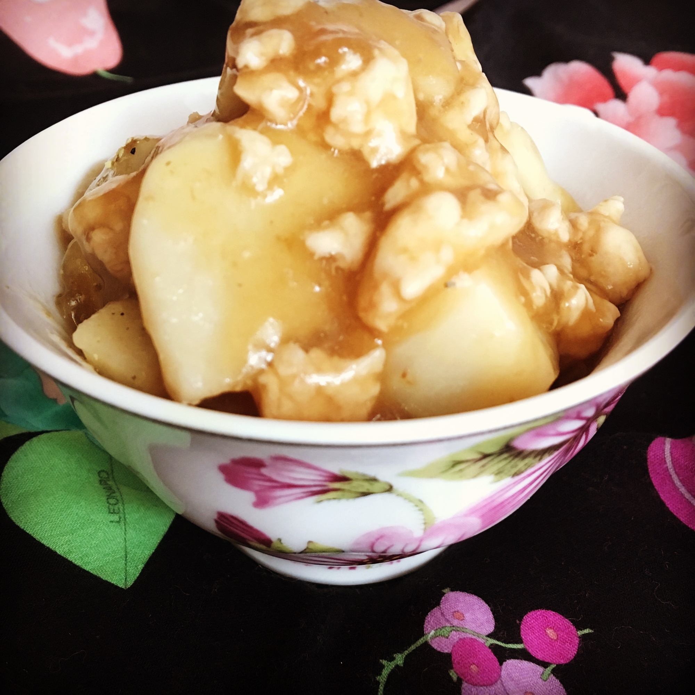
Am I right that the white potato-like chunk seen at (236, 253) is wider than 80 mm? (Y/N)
N.
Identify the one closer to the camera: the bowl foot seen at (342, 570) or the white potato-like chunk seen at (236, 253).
The white potato-like chunk.
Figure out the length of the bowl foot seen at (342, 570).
4.3 cm.
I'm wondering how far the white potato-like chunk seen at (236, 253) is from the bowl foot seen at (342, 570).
7.2 cm.
